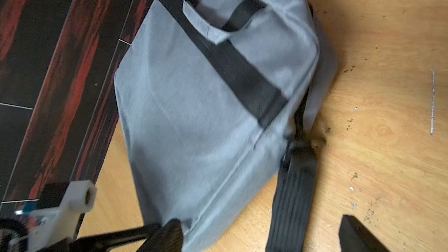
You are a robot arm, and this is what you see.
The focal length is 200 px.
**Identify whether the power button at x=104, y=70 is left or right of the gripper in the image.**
I can't spot any power button.

